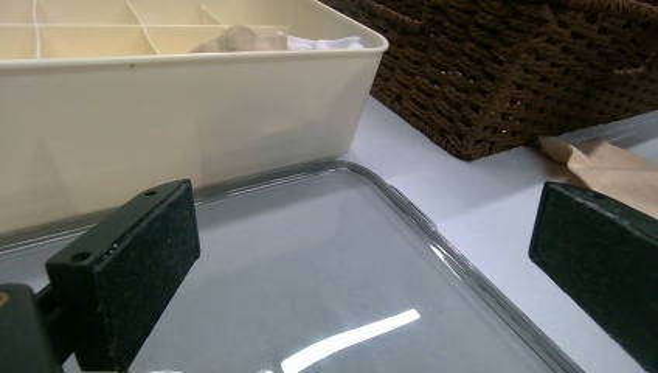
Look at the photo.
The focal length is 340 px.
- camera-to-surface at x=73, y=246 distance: 6cm
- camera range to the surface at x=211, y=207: 18cm
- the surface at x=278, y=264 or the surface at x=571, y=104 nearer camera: The surface at x=278, y=264
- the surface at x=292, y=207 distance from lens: 19cm
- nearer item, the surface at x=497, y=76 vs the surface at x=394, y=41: The surface at x=497, y=76
